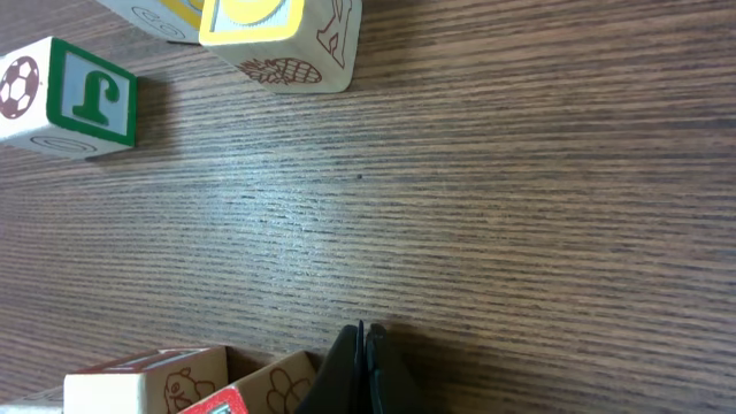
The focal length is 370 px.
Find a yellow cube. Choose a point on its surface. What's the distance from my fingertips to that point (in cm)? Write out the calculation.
Where the fingertips would meet: pixel (363, 343), depth ≈ 9.5 cm
Yellow cube: pixel (270, 33), depth ≈ 8.6 cm
Ahead = object depth - fingertip depth = 8.6 - 9.5 = -0.9 cm
Right of the fingertips ≈ -2.1 cm
Down from the fingertips ≈ -7.5 cm
Distance = sqrt(ahead^2 + right^2 + down^2) = sqrt((-0.9)^2 + (-2.1)^2 + (-7.5)^2) = 7.8 cm
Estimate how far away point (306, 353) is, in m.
0.107
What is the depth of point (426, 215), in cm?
9.9
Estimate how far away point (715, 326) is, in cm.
7.6
